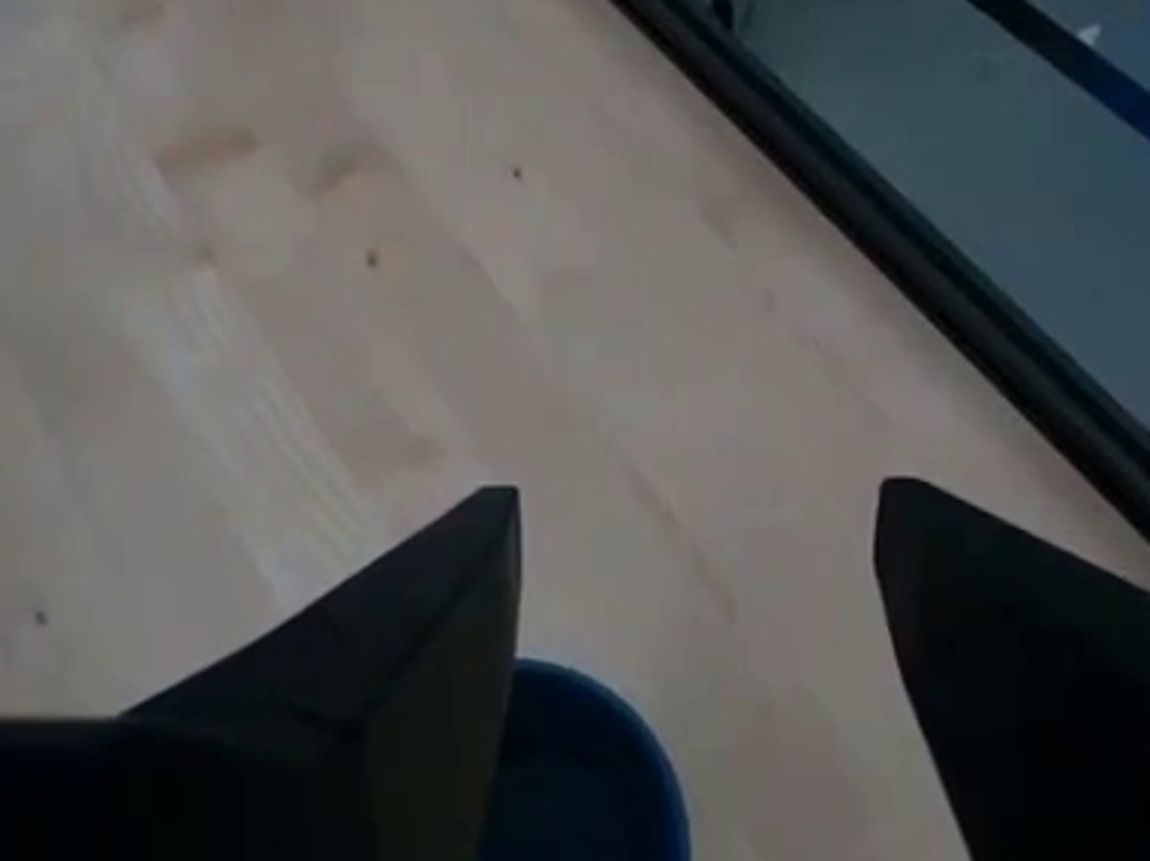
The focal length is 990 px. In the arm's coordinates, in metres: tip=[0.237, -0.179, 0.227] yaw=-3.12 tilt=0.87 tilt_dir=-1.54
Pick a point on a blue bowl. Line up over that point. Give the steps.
Blue bowl: at (591, 778)
Where the gripper would land: (657, 710)
Error right in the picture ≈ -0.015 m
Error up in the picture ≈ -0.011 m
Picture right, in the arm's axes = (cos(yaw), sin(yaw)) = (cos(-3.12), sin(-3.12)) = (-1.000, -0.022)
Picture up, in the arm's axes = (-sin(yaw), cos(yaw)) = (0.022, -1.000)
Move = error right * picture right + error up * picture up = -0.015 * (-1.000, -0.022) + (-0.011) * (0.022, -1.000) = (0.015, 0.011) m
New position = tip + move = (0.237, -0.179) + (0.015, 0.011) = (0.252, -0.168) m
Length of the move = sqrt(0.015^2 + 0.011^2) = 0.019 m
Already lined up (within 0.02 m)? 0.019 < 0.02, so yes
